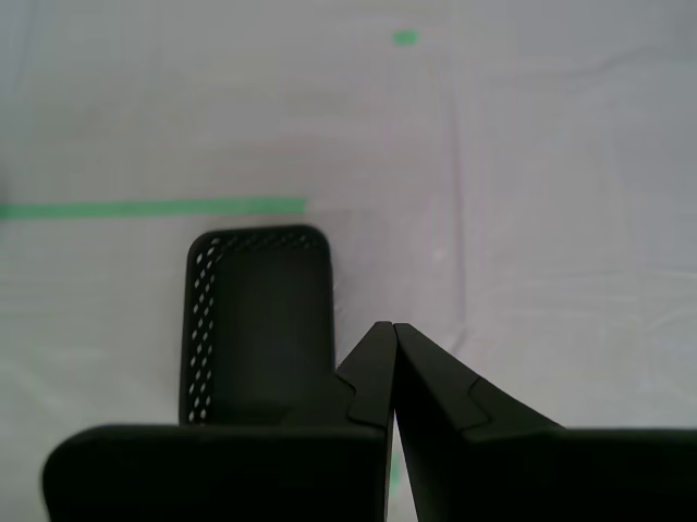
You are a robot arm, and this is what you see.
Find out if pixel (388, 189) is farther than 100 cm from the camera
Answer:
Nope
